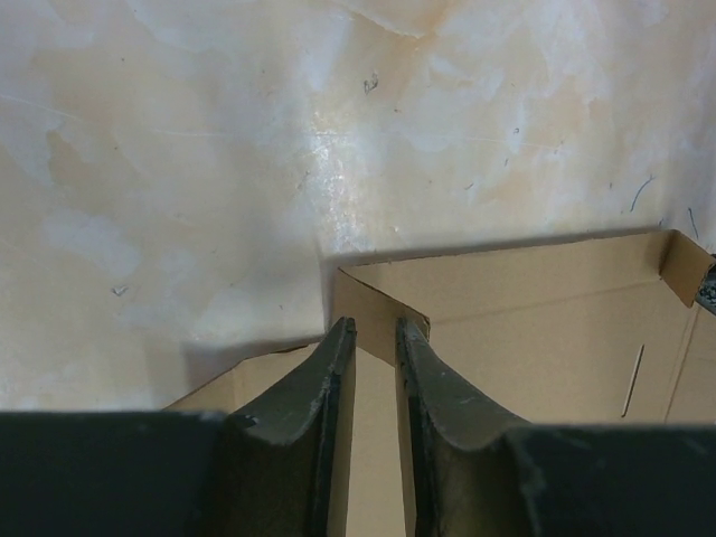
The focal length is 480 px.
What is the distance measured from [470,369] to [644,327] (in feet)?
0.384

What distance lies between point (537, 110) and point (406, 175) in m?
0.063

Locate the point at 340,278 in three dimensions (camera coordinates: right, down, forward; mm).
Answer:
(-6, 3, 174)

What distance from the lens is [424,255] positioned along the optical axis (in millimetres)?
188

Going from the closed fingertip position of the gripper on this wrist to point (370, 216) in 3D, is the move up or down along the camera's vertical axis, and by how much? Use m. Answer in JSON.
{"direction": "up", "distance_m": 0.038}

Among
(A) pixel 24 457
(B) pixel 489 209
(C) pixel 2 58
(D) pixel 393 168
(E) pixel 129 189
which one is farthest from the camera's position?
(B) pixel 489 209

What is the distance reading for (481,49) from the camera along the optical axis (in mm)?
169

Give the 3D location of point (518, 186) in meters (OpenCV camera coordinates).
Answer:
(0.066, -0.034, 0.196)

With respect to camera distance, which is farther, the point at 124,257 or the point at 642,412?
the point at 642,412

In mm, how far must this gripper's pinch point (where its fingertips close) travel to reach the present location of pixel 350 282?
28

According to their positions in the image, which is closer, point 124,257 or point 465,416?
point 465,416

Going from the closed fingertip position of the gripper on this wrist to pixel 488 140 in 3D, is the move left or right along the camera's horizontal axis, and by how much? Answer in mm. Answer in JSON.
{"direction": "right", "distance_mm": 45}

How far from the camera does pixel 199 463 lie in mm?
32

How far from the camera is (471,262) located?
7.74 inches

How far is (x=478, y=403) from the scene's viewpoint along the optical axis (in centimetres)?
8.3

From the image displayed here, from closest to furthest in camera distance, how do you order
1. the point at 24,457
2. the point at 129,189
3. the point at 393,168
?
the point at 24,457 < the point at 129,189 < the point at 393,168

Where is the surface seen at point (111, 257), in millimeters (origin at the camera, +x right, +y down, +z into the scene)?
(-71, -3, 141)

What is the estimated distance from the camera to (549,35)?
179mm

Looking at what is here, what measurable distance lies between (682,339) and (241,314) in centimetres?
25.8

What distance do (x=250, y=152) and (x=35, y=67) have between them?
0.056 metres

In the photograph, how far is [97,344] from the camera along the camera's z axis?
0.484 feet

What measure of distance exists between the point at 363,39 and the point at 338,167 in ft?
0.132

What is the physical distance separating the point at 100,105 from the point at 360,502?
18.0cm

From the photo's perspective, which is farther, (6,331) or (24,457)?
(6,331)

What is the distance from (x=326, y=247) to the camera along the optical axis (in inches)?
6.66

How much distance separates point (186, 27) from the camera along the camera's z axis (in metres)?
0.131

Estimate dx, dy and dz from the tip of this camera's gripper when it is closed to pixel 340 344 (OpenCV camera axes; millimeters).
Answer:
(-9, -1, -31)
